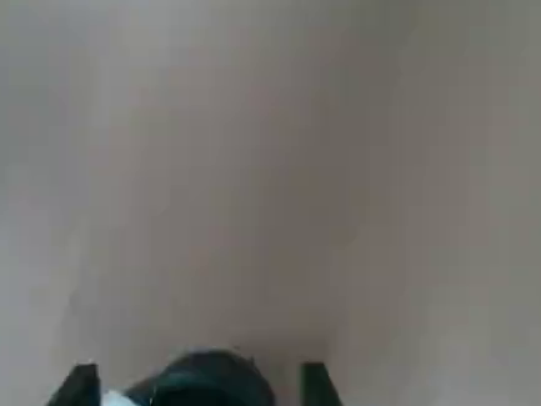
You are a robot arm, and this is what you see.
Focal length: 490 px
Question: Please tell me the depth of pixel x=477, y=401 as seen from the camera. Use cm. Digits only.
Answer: 29.1

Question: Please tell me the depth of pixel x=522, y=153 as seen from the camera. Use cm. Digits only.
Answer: 32.1

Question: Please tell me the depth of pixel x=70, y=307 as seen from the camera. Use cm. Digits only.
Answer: 29.6

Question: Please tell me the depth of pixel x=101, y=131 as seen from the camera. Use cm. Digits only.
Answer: 31.9

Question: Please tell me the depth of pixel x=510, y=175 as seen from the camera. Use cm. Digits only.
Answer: 31.8

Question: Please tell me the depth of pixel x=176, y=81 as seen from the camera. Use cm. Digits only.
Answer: 32.7

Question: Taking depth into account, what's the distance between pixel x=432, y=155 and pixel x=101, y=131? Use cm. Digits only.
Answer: 21.8

